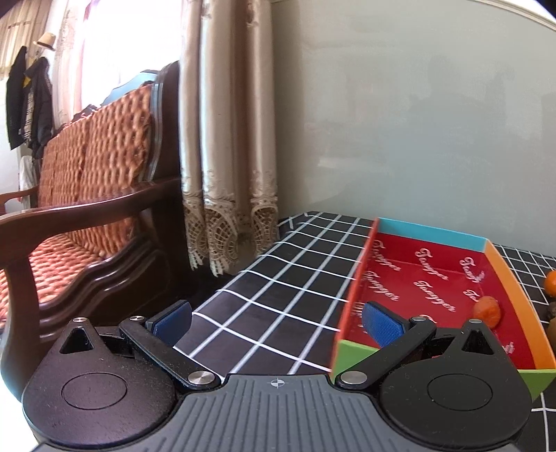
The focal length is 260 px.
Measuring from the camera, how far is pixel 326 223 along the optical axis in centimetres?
47.9

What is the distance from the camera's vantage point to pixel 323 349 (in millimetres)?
201

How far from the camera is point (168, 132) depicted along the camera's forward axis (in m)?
0.564

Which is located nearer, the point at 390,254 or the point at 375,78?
the point at 390,254

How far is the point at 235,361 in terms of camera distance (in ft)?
0.623

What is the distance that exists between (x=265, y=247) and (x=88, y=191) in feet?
2.225

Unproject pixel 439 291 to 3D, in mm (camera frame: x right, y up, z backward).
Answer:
(193, -62, -262)

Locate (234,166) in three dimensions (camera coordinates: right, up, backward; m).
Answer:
(-0.090, 0.154, -0.526)

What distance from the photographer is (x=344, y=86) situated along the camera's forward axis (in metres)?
0.469

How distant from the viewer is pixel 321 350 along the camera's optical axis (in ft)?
0.661

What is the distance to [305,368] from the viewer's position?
7.24 inches

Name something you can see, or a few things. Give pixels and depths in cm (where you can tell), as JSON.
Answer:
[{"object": "box", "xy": [431, 233], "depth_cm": 30.3}, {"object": "orange", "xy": [550, 283]}, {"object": "curtain", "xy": [229, 173], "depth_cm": 51.4}]

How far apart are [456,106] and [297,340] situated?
1.681ft

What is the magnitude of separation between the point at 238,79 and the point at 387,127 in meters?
0.325

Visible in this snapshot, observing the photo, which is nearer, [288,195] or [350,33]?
[350,33]

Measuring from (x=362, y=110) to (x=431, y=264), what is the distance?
34.5cm

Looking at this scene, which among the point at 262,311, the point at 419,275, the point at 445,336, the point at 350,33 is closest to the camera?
the point at 445,336

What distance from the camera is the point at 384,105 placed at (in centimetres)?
44.7
